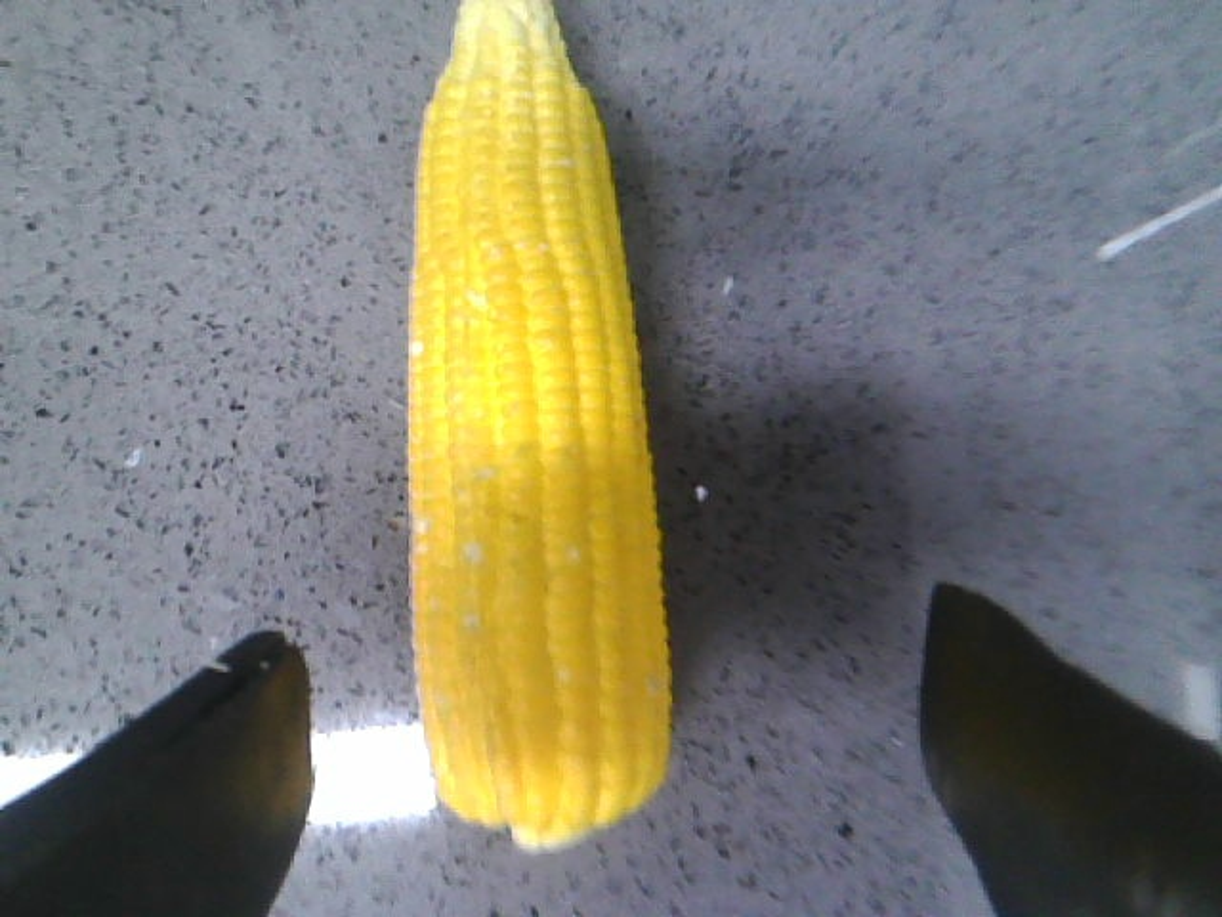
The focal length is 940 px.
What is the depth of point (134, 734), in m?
0.089
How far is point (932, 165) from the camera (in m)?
0.244
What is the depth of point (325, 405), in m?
0.220
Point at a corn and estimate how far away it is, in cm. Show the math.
Position in the image: (537, 568)
Edges: (408, 432), (644, 413)
Span in pixels = sqrt((644 - 408)**2 + (432 - 413)**2) = 237 px
Real span ~ 4.8 cm
Distance from the camera = focal length * real span / span in pixels = 940 * 4.8 / 237 = 19.0 cm
